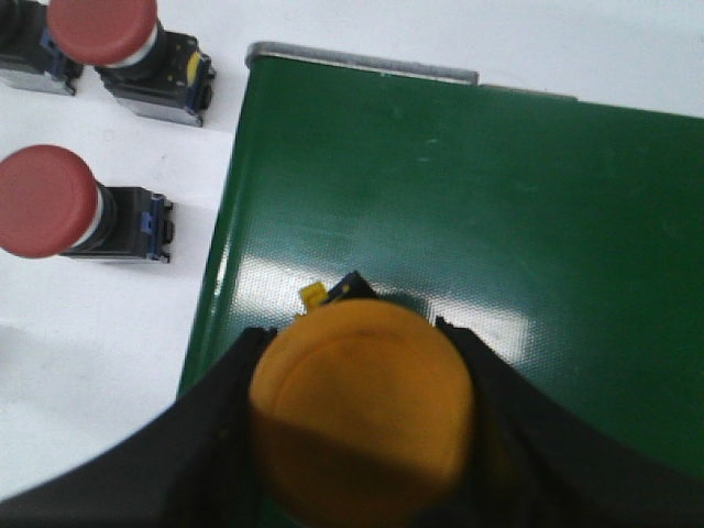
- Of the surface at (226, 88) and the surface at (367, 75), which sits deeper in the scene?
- The surface at (226, 88).
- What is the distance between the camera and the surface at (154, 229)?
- 22.7 centimeters.
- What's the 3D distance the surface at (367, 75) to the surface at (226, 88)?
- 10.2 centimeters.
